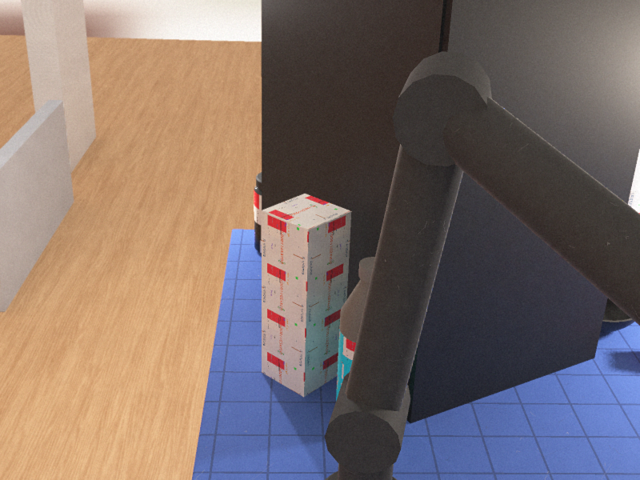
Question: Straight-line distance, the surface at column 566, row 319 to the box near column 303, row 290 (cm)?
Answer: ~30.8 cm

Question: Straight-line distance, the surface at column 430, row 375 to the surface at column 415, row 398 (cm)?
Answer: ~2.9 cm

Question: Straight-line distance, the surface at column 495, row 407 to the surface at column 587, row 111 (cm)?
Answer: ~32.8 cm

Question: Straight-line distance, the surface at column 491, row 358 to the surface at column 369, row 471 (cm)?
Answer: ~27.3 cm

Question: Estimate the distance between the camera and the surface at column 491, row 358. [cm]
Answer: ~86.7 cm

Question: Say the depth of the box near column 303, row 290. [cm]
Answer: ~82.2 cm

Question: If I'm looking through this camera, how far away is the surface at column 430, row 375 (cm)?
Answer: ~82.8 cm

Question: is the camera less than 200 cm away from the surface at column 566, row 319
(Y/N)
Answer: Y

